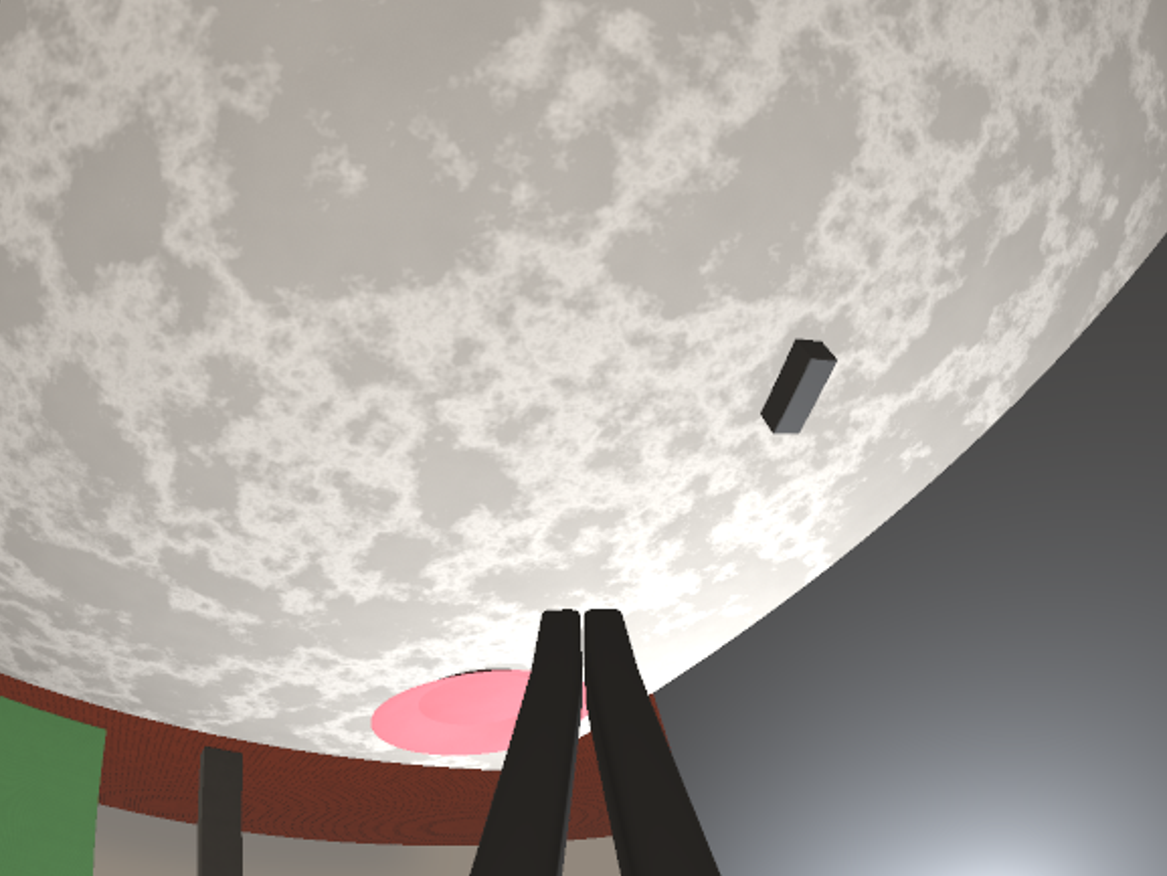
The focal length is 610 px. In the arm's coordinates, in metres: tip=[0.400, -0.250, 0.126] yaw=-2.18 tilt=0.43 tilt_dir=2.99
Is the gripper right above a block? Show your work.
Block: pixel (797, 387)
Going straight down, the gripper lands at: (507, 336)
Offset right in the image ≈ 0.137 m
Offset up in the image ≈ -0.035 m
Image right, in the arm's axes = (cos(yaw), sin(yaw)) = (cos(-2.18), sin(-2.18)) = (-0.572, -0.820)
Image up, in the arm's axes = (-sin(yaw), cos(yaw)) = (0.820, -0.572)
Move = offset right · image right + offset up · image up = 0.137 · (-0.572, -0.820) + (-0.035) · (0.820, -0.572) = (-0.107, -0.092) m
Goal = tip + move = (0.400, -0.250) + (-0.107, -0.092) = (0.293, -0.342) m
Distance to move = √((-0.107)² + (-0.092)²) = 0.141 m
Lined up (within 0.02 m)? 0.141 ≥ 0.02, so no
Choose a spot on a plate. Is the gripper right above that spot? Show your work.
Plate: pixel (456, 713)
Going straight down, the gripper lands at: (507, 336)
Offset right in the image ≈ -0.074 m
Offset up in the image ≈ -0.373 m
Image right, in the arm's axes = (cos(yaw), sin(yaw)) = (cos(-2.18), sin(-2.18)) = (-0.572, -0.820)
Image up, in the arm's axes = (-sin(yaw), cos(yaw)) = (0.820, -0.572)
Move = offset right · image right + offset up · image up = -0.074 · (-0.572, -0.820) + (-0.373) · (0.820, -0.572) = (-0.264, 0.274) m
Goal = tip + move = (0.400, -0.250) + (-0.264, 0.274) = (0.136, 0.024) m
Distance to move = √((-0.264)² + 0.274²) = 0.380 m
Lined up (within 0.02 m)? 0.380 ≥ 0.02, so no
